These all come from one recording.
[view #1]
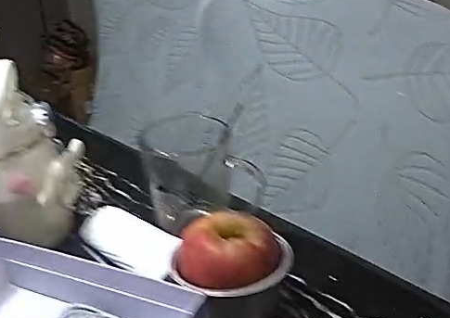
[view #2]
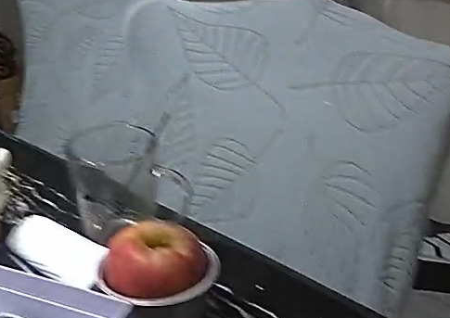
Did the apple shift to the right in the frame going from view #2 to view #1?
yes
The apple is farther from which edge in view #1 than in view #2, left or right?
left
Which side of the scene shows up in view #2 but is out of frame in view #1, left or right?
right
